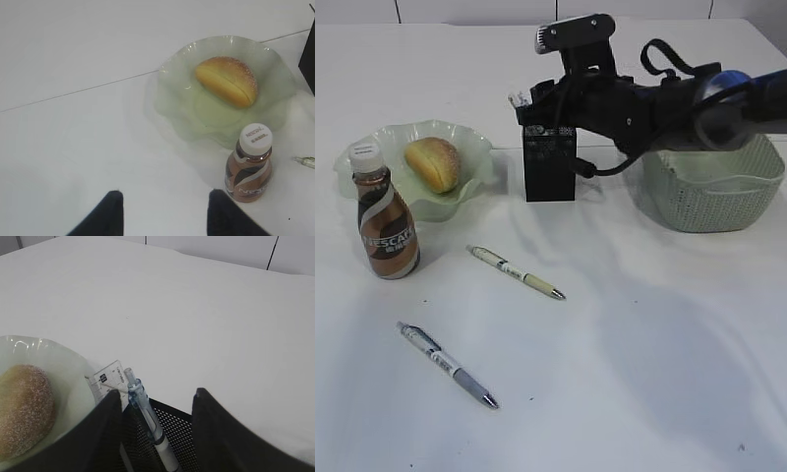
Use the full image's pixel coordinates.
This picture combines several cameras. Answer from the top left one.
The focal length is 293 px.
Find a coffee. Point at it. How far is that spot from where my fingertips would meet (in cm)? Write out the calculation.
Where the fingertips would meet: at (165, 211), depth ≈ 12.0 cm
Coffee: at (250, 164), depth ≈ 32.8 cm
Ahead = object depth - fingertip depth = 32.8 - 12.0 = 20.8 cm
Right of the fingertips ≈ 9.8 cm
Down from the fingertips ≈ 0.2 cm
Total distance = √(ahead² + right² + down²) = √(20.8² + 9.8² + 0.2²) = 23.0 cm
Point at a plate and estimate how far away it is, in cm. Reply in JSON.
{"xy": [171, 101], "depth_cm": 50.4}
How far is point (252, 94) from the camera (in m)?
0.464
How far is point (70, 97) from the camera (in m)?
0.585
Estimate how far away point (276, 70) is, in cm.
48.4
